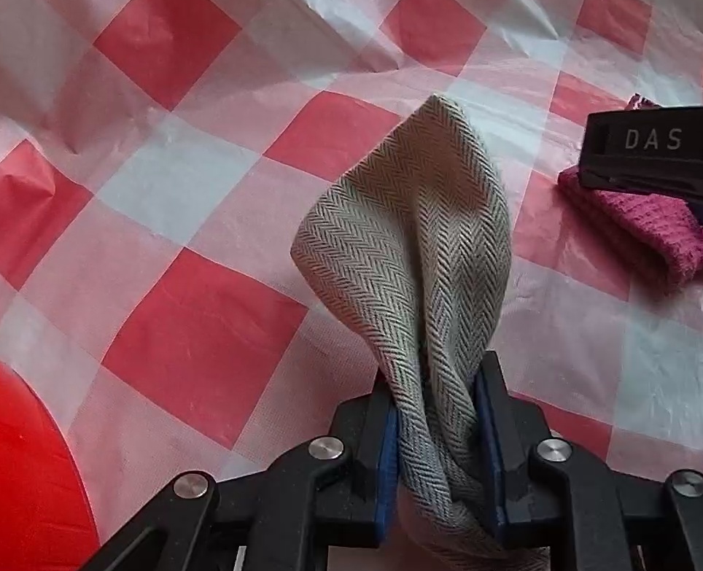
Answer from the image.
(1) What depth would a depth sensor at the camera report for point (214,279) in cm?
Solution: approx. 15.8 centimeters
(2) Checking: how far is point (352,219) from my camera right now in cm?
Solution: approx. 12.5 centimeters
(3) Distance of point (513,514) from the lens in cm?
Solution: approx. 6.7 centimeters
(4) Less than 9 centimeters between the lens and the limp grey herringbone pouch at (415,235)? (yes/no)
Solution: no
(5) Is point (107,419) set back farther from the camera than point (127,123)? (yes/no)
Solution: no
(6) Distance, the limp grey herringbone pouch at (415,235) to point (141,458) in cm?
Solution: approx. 10.9 centimeters
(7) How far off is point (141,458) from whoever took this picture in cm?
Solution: approx. 12.4 centimeters
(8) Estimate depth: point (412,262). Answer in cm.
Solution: approx. 11.5 centimeters
